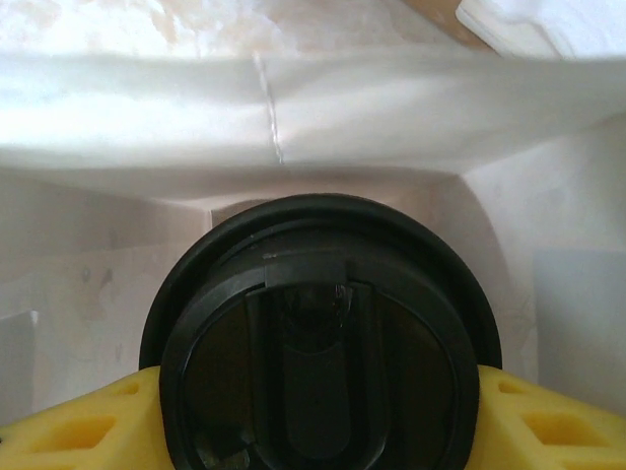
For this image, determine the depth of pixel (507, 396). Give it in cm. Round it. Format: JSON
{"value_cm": 8}
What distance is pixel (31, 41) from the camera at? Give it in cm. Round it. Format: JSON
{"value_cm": 31}
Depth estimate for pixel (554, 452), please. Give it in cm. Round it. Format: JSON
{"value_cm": 6}
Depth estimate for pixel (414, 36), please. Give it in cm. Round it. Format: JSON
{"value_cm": 31}
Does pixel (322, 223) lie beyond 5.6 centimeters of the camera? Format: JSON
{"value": true}
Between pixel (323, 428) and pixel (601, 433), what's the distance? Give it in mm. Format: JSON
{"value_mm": 50}
